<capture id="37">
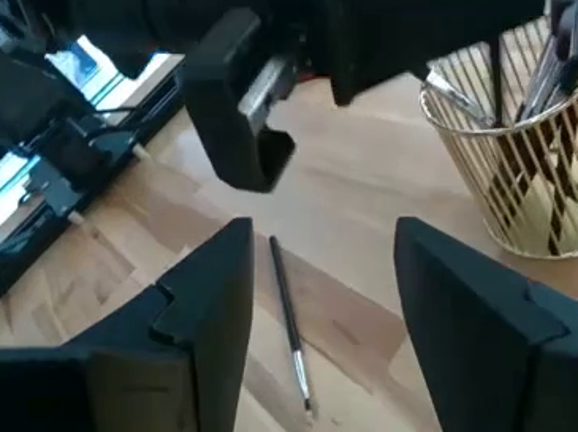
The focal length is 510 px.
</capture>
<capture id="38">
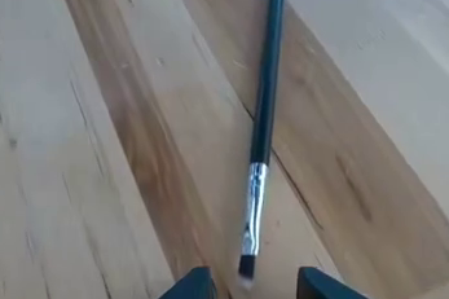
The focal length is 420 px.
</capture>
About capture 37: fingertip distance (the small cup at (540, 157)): 16.0 cm
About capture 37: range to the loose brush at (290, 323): 32.7 cm
